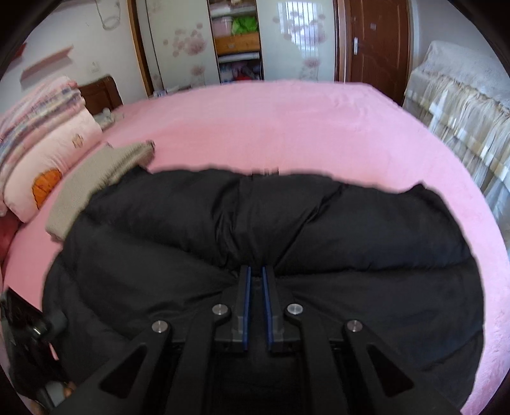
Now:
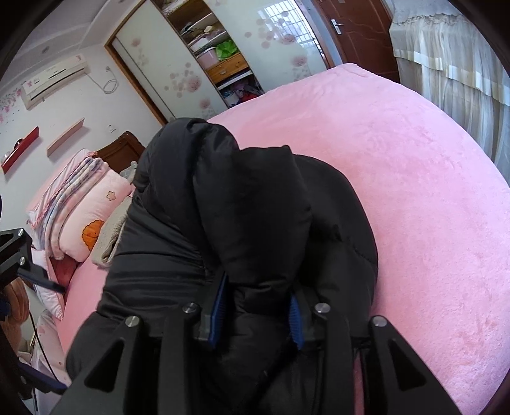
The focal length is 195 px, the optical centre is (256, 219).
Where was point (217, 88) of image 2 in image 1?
[217, 59]
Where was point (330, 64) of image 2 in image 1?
[340, 76]
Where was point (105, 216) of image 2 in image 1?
[65, 166]
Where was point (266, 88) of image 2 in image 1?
[269, 76]
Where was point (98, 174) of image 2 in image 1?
[71, 111]
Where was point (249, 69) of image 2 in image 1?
[258, 52]
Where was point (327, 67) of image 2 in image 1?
[335, 78]
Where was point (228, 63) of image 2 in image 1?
[241, 38]
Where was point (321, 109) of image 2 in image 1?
[376, 127]
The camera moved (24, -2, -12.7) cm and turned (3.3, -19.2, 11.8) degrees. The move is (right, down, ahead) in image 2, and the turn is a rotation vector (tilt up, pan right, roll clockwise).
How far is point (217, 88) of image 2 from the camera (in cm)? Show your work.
Match in image 1: (217, 59)
Lens distortion: too large to triangulate
Depth ≈ 174.5 cm
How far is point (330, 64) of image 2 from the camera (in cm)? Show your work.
Match in image 1: (340, 76)
Lens distortion: too large to triangulate
Depth ≈ 127.5 cm
